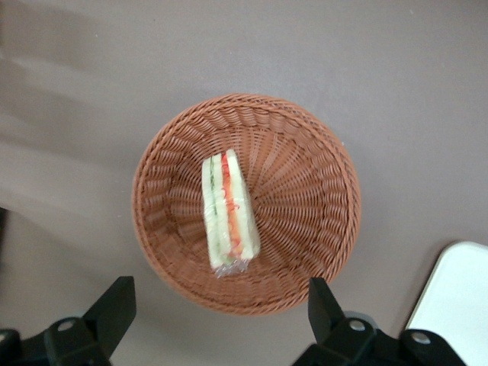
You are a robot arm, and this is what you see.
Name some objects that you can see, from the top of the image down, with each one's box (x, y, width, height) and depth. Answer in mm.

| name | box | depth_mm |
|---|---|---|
| brown wicker basket | [133, 94, 228, 221] | 401 |
| wrapped sandwich | [202, 149, 58, 128] | 317 |
| white rectangular board | [406, 242, 82, 124] | 438 |

